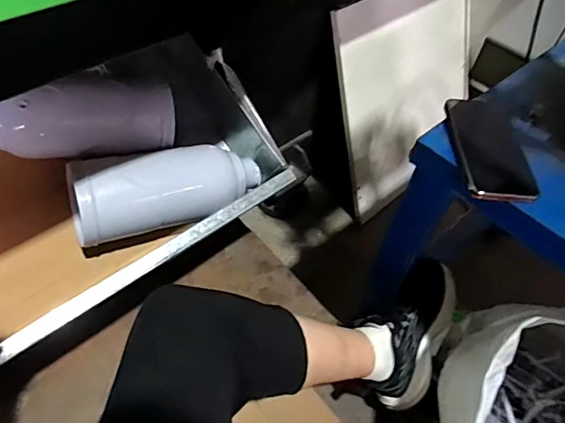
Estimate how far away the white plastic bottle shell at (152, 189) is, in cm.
87.7
